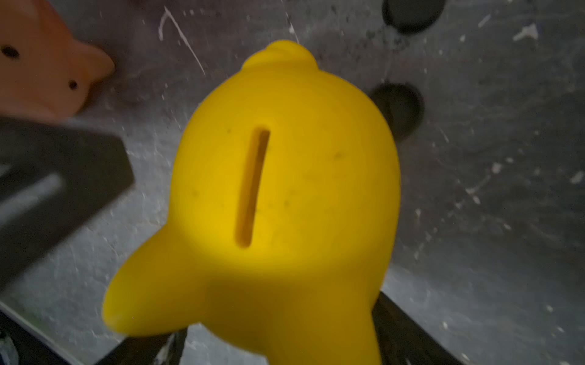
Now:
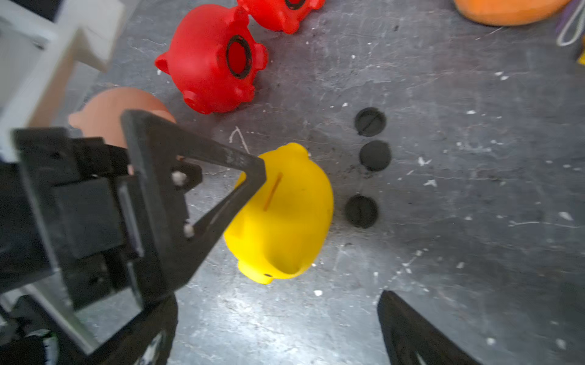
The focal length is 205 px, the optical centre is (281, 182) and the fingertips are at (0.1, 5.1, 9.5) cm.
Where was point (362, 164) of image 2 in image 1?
[388, 24]
